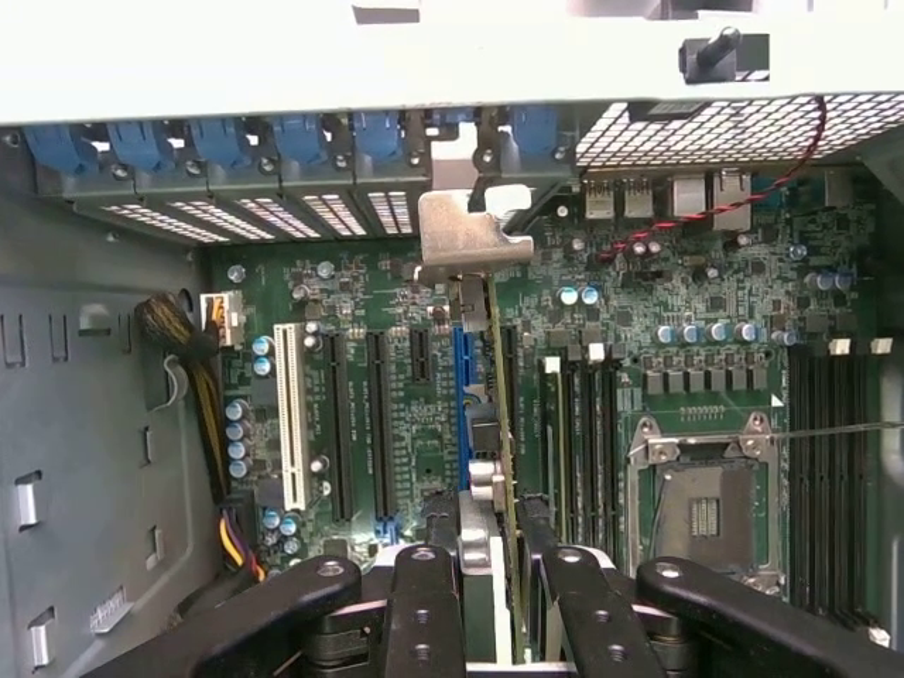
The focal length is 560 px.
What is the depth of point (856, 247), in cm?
27.1
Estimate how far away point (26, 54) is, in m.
0.108
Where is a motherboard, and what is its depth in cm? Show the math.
Location: (654, 352)
Edges: (225, 394), (869, 394)
Size in the image = 869 − 225 = 644 px
Real size ≈ 31.5 cm
Distance from the camera = focal length × real size ÷ size in the image = 560 × 31.5 ÷ 644 = 27.4 cm
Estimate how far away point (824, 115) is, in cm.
15.2
